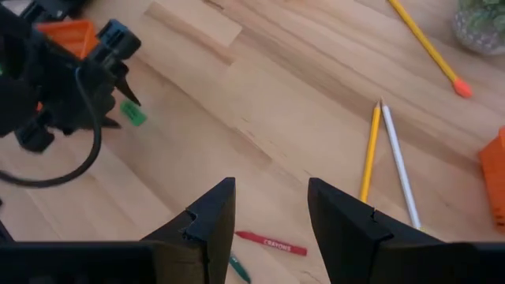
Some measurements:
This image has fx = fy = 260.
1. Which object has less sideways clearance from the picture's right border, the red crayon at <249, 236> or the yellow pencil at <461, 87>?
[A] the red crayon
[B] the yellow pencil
B
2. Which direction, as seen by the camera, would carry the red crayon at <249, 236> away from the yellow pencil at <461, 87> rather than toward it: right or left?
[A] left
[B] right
A
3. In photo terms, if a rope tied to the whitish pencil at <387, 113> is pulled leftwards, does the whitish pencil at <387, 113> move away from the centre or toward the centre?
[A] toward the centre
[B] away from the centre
A
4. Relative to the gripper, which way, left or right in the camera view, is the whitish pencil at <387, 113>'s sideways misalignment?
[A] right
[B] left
A
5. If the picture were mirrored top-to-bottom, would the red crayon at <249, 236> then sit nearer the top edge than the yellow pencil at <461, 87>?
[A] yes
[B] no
A
